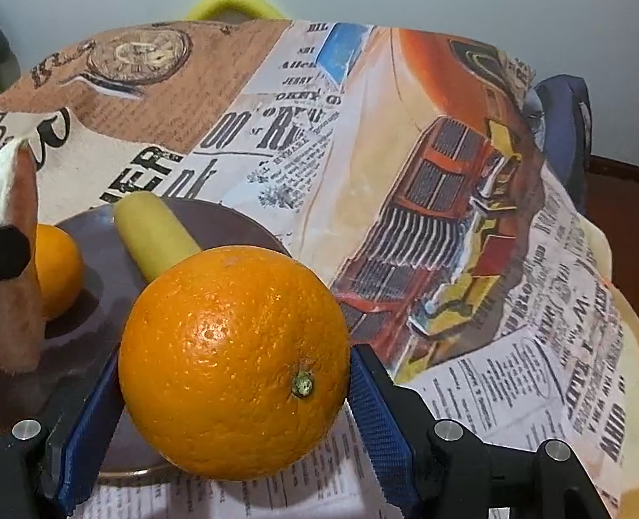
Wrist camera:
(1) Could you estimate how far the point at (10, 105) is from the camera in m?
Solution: Looks like 0.355 meters.
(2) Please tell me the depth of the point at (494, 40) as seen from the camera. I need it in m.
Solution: That's 1.065 meters.
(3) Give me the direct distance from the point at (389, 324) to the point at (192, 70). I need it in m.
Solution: 0.360 meters or so.
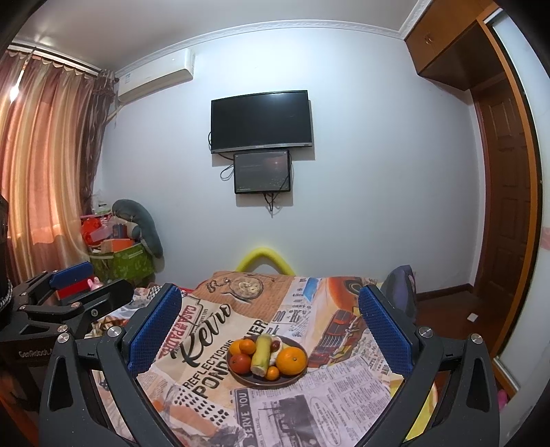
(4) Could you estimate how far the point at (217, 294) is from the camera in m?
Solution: Looks like 0.733 meters.
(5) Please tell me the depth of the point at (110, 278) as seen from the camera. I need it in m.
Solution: That's 1.301 meters.
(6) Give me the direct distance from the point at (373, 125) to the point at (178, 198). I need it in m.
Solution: 1.643 meters or so.
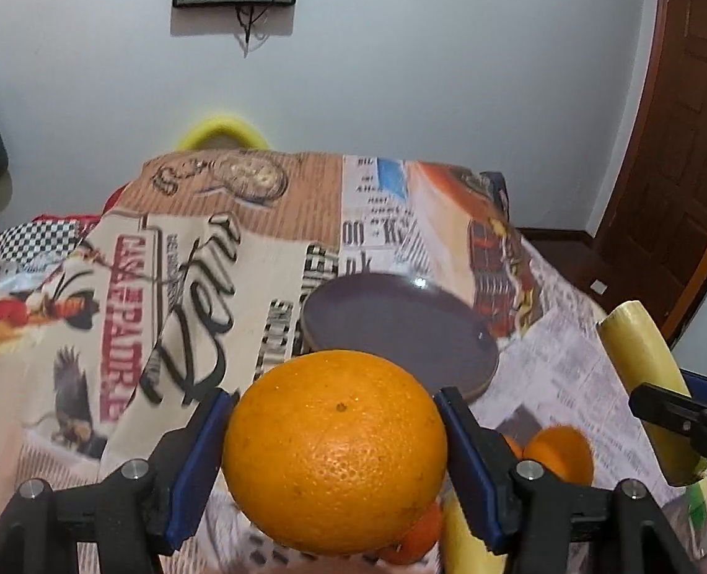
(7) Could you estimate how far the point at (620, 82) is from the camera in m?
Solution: Looks like 1.511 meters.
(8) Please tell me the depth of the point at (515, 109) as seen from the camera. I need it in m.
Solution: That's 1.484 meters.
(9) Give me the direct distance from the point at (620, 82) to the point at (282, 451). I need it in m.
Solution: 2.405 meters or so.
